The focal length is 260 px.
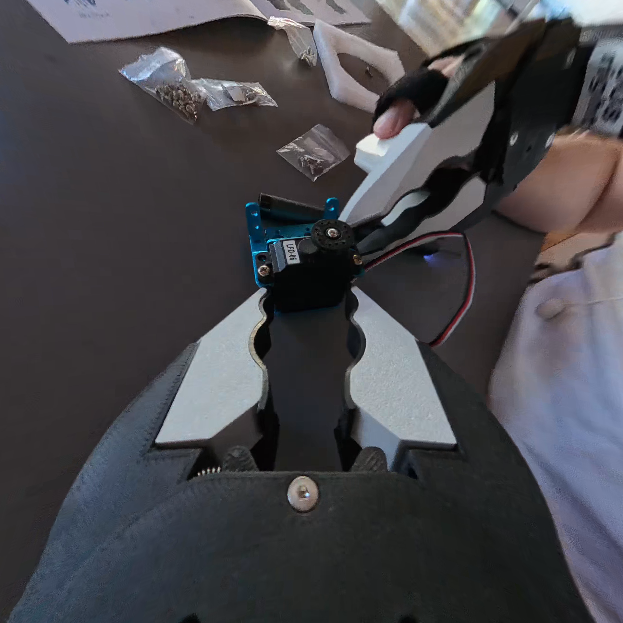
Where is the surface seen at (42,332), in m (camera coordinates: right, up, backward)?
(-0.121, -0.009, -0.117)

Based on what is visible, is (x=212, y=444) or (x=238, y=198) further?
(x=238, y=198)

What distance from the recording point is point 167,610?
38 millimetres

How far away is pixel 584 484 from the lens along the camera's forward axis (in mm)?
154

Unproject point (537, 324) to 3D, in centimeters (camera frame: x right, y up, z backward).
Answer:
(18.3, -1.0, -21.2)

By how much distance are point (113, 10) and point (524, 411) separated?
1.418 feet

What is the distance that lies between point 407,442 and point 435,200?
0.495 feet

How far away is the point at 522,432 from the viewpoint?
0.595ft

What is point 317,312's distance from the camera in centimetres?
17.5

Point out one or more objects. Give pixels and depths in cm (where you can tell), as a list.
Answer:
- blue metal bracket (258, 236): 15.5 cm
- round black servo horn (332, 233): 12.5 cm
- black servo motor (303, 269): 12.7 cm
- dark counter (101, 236): 14.2 cm
- white foam block (354, 67)

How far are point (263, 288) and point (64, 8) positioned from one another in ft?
0.871

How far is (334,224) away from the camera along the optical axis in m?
0.128

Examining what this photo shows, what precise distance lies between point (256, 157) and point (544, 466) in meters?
0.297

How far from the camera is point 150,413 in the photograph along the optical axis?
6.9 cm

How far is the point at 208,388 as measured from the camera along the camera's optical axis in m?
0.077

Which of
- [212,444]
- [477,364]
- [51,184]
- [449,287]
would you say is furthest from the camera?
[449,287]

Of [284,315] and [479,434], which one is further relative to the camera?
[284,315]

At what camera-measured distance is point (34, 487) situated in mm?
99
